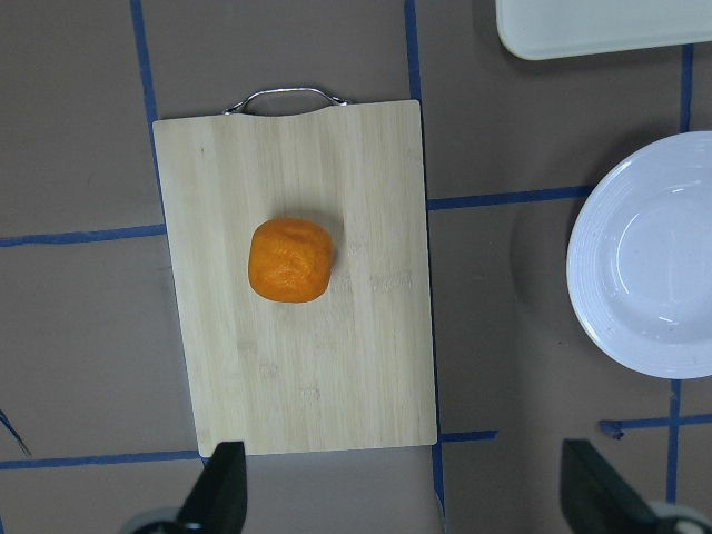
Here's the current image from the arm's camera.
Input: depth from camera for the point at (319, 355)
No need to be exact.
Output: approximately 20 in
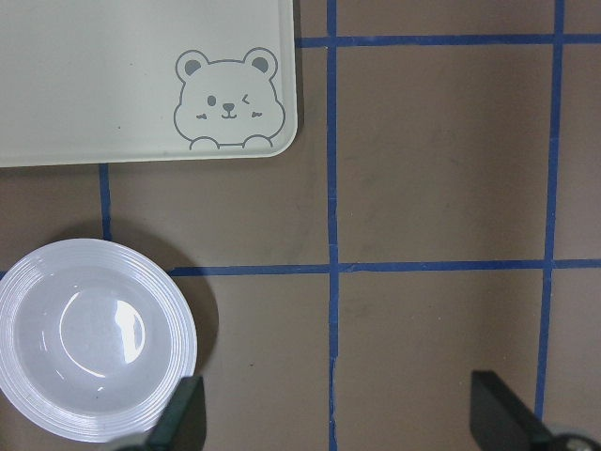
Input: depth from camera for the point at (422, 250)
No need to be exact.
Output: approximately 19 in
